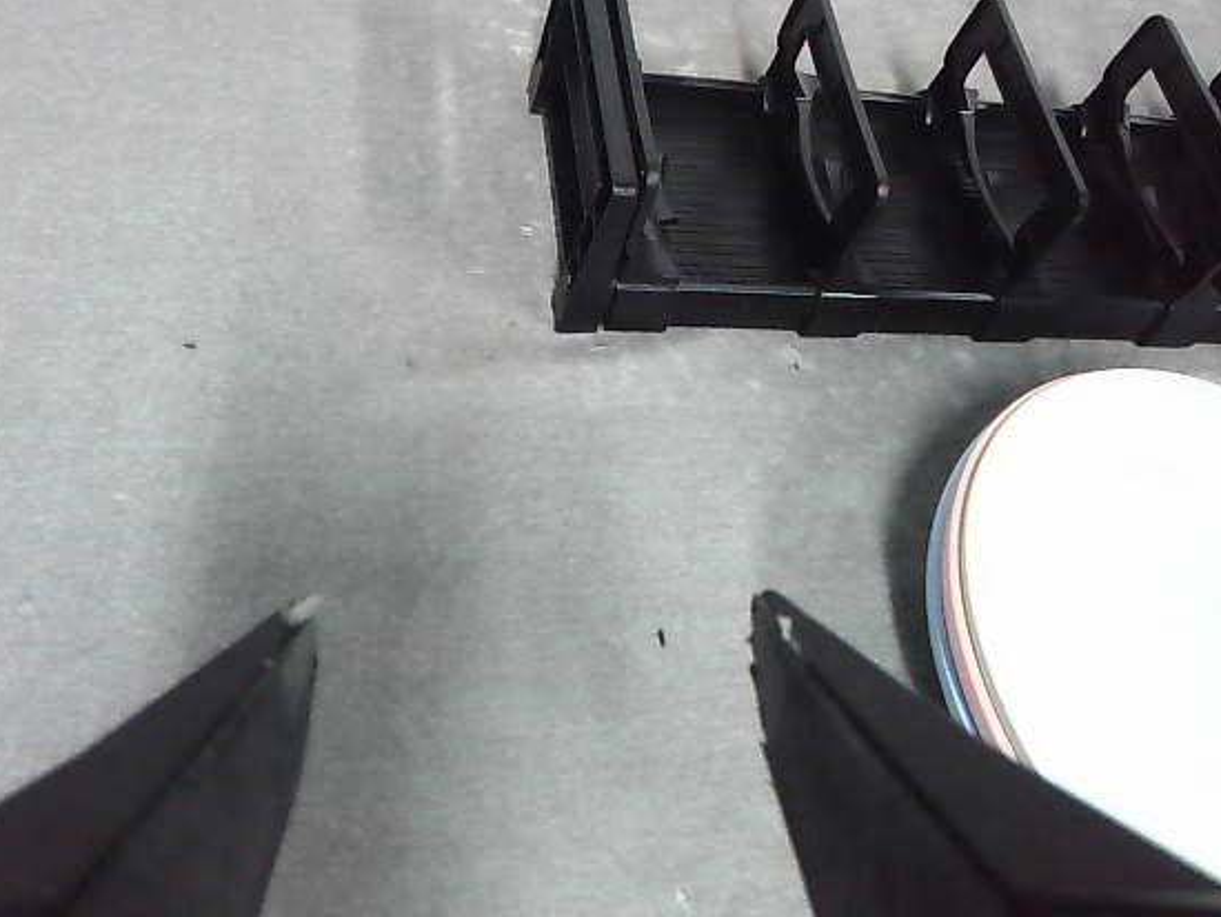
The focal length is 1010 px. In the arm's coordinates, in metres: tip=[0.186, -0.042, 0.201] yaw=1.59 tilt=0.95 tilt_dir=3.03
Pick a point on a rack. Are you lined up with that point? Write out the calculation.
Rack: pixel (798, 200)
Going straight down, the gripper lands at: (418, 864)
Offset right in the picture ~ 0.135 m
Offset up in the picture ~ 0.240 m
Picture right, in the arm's axes = (cos(yaw), sin(yaw)) = (cos(1.59), sin(1.59)) = (-0.019, 1.000)
Picture up, in the arm's axes = (-sin(yaw), cos(yaw)) = (-1.000, -0.019)
Move = offset right * picture right + offset up * picture up = 0.135 * (-0.019, 1.000) + 0.240 * (-1.000, -0.019) = (-0.243, 0.130) m
New position = tip + move = (0.186, -0.042) + (-0.243, 0.130) = (-0.057, 0.088) m
Distance to move = sqrt((-0.243)**2 + 0.130**2) = 0.276 m
Lined up (within 0.02 m)? 0.276 >= 0.02, so no
